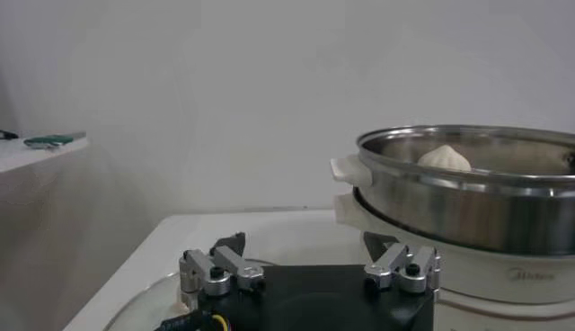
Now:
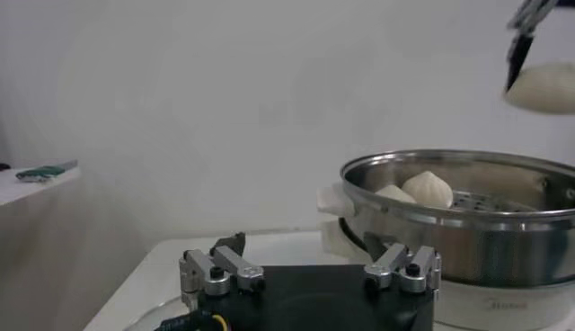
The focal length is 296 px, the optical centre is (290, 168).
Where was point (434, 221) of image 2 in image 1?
[456, 186]
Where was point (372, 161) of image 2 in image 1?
[389, 135]
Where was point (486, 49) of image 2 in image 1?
[510, 23]
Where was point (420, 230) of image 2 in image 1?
[441, 196]
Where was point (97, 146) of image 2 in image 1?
[105, 118]
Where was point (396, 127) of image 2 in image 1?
[411, 104]
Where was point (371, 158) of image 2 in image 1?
[388, 132]
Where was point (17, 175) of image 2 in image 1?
[25, 142]
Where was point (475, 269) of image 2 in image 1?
[500, 237]
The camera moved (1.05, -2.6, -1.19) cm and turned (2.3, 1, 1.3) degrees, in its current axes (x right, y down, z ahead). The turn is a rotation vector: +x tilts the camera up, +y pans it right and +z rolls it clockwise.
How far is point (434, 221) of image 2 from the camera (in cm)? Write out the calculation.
Same point in image 1: (456, 186)
Lens distortion: small
With the camera's turn undone = (456, 186) rotated by (-2.3, -1, -1.3) degrees = (450, 194)
Disparity in y = 194 - 221 = -27 px
Pixels from centre = 194 - 168 = 26 px
Depth = (focal length * move down - pixels from centre * move ahead) / disparity = (296 * (-2.6) - 26 * (-1.19)) / (-27) = (-769.6 - (-30.94)) / (-27) = -738.66 / (-27) = 27.4 cm
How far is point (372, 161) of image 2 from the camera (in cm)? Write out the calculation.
Same point in image 1: (389, 135)
Lens distortion: small
With the camera's turn undone = (389, 135) rotated by (-2.3, -1, -1.3) degrees = (382, 145)
Disparity in y = 145 - 161 = -16 px
Pixels from centre = 145 - 168 = -23 px
Depth = (focal length * move down - pixels from centre * move ahead) / disparity = (296 * (-2.6) - (-23) * (-1.19)) / (-16) = (-769.6 - 27.37) / (-16) = -796.97 / (-16) = 49.8 cm
